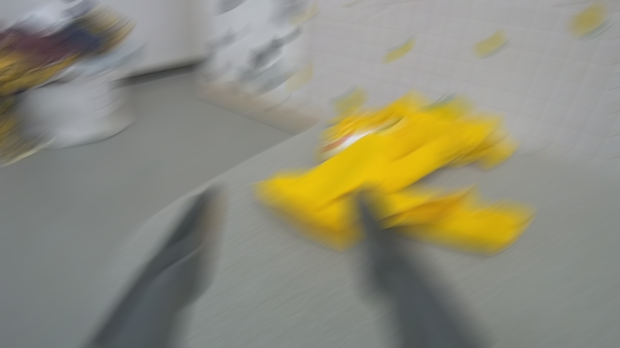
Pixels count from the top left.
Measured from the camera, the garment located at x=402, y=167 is 0.336 m away.
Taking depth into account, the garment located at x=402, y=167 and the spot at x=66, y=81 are 1.162 m apart.
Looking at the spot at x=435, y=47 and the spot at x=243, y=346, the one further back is the spot at x=435, y=47.
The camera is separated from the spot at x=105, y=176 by 1.000 m.
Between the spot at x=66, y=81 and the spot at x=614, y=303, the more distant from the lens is the spot at x=66, y=81.
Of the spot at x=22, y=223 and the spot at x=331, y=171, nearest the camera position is the spot at x=331, y=171.
